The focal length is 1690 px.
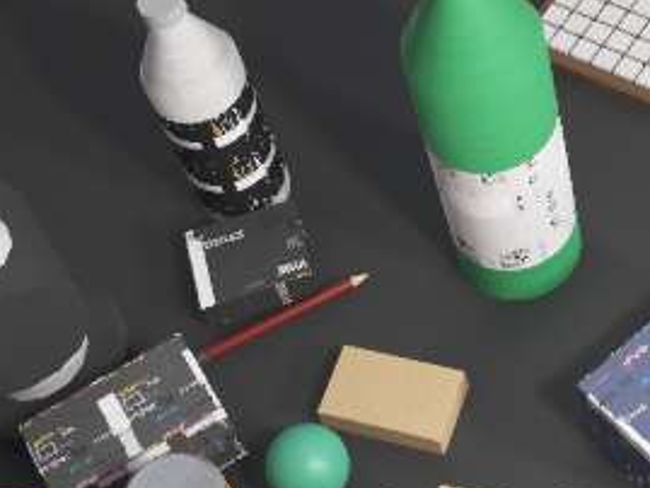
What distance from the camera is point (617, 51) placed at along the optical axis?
126.0 centimetres

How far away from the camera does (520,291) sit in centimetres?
117.0

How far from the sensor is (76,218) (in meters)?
1.30

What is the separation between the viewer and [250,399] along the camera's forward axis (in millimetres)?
1185

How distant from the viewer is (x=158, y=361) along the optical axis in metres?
1.14

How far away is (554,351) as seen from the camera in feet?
3.78

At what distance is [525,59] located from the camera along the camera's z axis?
3.243 feet

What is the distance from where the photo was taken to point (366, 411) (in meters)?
1.13

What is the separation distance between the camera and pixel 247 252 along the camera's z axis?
1.22 metres
